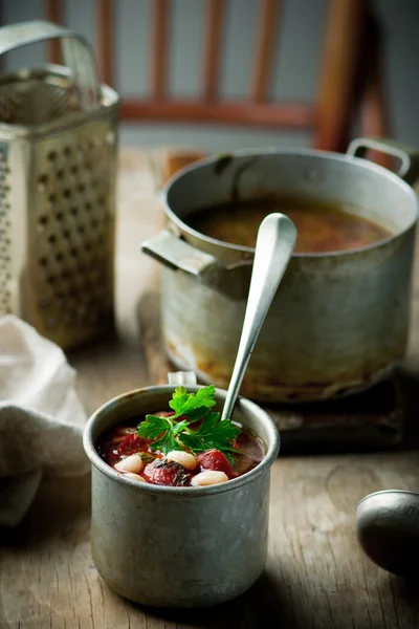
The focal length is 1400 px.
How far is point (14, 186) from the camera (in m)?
0.868
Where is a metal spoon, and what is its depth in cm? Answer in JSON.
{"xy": [261, 291], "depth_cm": 75.3}
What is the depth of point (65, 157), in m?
0.884
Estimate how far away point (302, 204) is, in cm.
96.1
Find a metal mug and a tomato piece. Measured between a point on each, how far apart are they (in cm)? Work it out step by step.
Metal mug: pixel (178, 518), depth ≈ 66.5 cm
Tomato piece: pixel (167, 473), depth ≈ 67.9 cm
Difference across the image ≈ 2.1 cm
Depth difference = 67.9 - 66.5 = 1.4 cm
Total distance = √(difference across the image² + depth difference²) = √(2.1² + 1.4²) = 2.5 cm
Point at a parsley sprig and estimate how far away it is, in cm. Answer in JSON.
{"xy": [182, 430], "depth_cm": 69.6}
